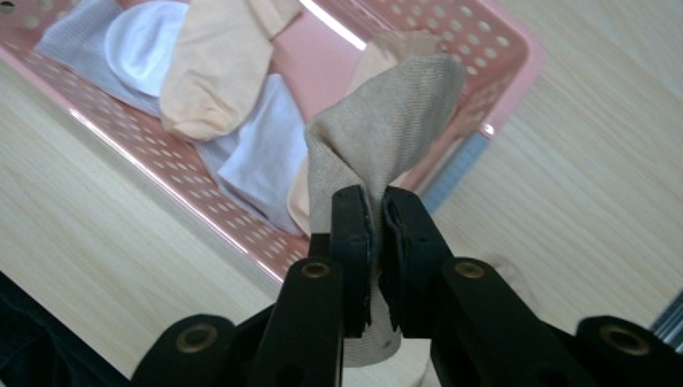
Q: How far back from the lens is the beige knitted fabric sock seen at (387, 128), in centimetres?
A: Estimated at 8.7 centimetres.
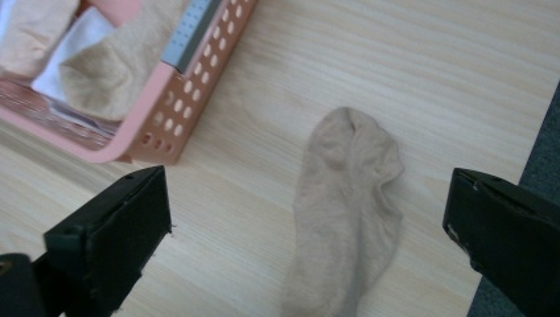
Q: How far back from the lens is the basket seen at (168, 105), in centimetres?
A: Estimated at 18.6 centimetres.
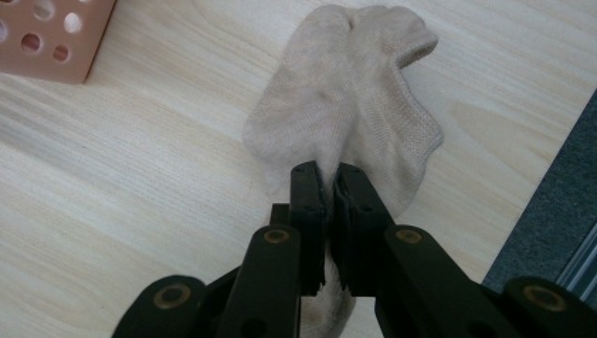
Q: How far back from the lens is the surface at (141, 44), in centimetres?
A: Estimated at 16.1 centimetres.
